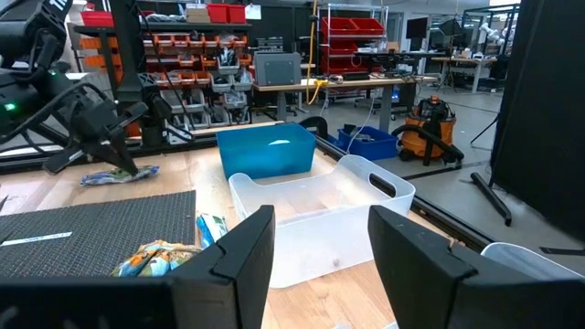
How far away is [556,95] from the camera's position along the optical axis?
5.836 ft

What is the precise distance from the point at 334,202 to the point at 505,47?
516.1cm

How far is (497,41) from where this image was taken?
4333mm

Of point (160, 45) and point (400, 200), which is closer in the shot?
point (400, 200)

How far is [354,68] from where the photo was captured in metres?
3.482

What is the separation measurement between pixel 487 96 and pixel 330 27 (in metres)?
3.189

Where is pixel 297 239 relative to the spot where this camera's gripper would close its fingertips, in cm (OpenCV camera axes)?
(-0.7, 5.1, 17.0)

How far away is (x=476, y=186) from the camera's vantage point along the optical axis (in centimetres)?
235.3

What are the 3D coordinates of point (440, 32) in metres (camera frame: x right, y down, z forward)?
(2.130, -1.947, 4.293)

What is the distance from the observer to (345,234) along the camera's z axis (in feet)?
0.985

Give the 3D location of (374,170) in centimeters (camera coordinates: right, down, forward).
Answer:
(10.8, 0.6, 39.9)

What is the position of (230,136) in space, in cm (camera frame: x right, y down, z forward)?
(-13.4, -6.2, 62.6)

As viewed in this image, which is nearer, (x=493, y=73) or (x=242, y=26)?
(x=242, y=26)

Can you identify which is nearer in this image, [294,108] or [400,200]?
[400,200]

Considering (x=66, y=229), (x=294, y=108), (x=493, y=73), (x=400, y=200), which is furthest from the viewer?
(x=493, y=73)

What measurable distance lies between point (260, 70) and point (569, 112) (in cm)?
197.3

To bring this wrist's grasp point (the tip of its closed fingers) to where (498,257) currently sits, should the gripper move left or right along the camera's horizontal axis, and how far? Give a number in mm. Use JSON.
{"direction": "right", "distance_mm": 157}

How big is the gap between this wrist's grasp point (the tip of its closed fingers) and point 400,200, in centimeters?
22.6

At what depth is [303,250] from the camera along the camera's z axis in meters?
0.288

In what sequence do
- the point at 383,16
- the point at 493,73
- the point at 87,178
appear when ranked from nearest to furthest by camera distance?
1. the point at 87,178
2. the point at 383,16
3. the point at 493,73

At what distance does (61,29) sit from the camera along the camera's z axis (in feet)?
1.467

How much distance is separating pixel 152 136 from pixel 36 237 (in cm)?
33.0

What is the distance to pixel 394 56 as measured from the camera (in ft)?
10.810

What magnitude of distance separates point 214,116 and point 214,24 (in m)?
0.703

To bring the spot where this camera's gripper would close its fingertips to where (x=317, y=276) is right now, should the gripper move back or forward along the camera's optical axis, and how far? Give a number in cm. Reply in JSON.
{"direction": "forward", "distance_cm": 20.5}

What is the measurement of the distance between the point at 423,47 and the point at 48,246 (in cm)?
438.8

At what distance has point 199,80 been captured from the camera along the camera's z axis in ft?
7.434
